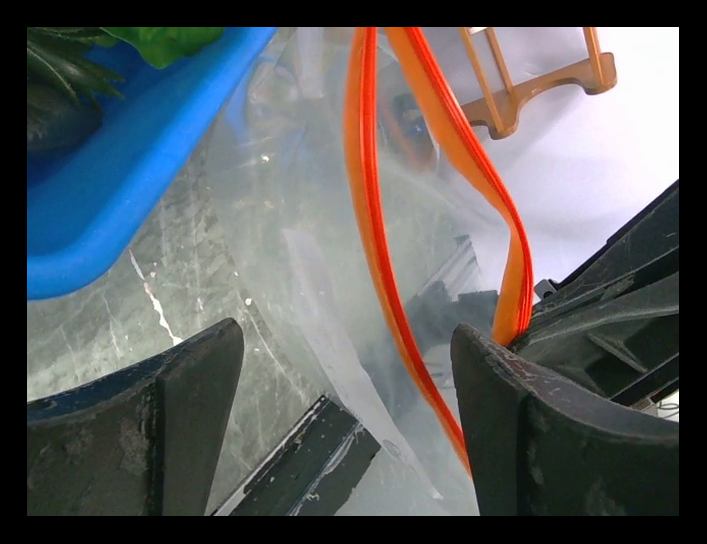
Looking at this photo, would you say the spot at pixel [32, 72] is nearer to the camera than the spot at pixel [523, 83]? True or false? True
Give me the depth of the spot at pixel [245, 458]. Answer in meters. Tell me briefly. 0.39 m from the camera.
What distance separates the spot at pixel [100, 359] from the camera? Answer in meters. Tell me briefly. About 0.31 m.
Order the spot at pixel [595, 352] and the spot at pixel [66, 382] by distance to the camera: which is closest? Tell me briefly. That's the spot at pixel [595, 352].
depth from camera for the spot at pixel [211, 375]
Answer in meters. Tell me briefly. The spot at pixel [211, 375] sits about 0.12 m away.
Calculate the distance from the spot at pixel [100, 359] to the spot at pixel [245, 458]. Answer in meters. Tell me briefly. Just about 0.16 m.
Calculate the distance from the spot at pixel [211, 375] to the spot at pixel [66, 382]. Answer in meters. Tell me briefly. They're about 0.23 m apart.
